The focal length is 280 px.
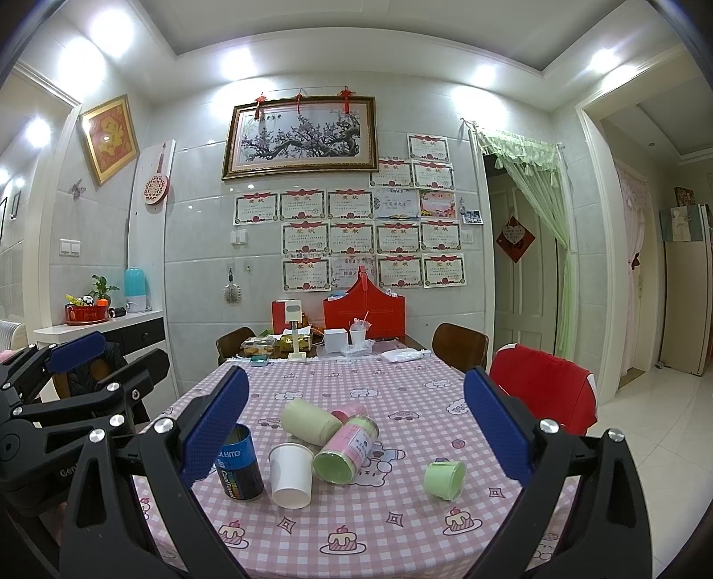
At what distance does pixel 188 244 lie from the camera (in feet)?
4.894

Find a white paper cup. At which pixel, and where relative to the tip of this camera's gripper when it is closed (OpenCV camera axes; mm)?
(291, 475), offset (-89, 216, 180)

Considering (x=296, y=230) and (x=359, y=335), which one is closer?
(x=359, y=335)

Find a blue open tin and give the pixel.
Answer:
(239, 463)

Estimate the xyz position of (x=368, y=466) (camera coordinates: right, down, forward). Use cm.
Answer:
(2.3, 30.0, 40.0)

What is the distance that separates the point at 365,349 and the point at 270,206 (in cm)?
101.0

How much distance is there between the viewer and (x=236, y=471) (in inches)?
11.39

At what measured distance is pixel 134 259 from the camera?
1.423 m

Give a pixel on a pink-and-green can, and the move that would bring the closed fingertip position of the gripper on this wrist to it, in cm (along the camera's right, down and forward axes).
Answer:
(346, 448), offset (-1.5, 20.2, 24.0)

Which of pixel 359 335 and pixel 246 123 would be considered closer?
pixel 359 335

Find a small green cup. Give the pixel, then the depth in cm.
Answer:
(444, 479), 29.1 cm

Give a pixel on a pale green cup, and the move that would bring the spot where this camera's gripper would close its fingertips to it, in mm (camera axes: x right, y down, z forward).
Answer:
(310, 421), offset (-83, 202, 331)

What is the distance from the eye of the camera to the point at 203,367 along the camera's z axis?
1.522m

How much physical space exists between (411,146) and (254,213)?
106.6 centimetres

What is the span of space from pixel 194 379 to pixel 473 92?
9.573ft

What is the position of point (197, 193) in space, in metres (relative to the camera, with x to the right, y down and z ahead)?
(-1.011, -0.623, 1.480)

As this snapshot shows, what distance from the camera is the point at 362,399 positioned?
0.685 metres

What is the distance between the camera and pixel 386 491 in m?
0.333

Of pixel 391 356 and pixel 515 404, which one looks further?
pixel 391 356

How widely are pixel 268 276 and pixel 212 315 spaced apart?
0.434 meters

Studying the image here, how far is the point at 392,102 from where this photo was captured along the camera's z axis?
61.07 inches

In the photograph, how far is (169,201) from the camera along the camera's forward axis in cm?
146.3
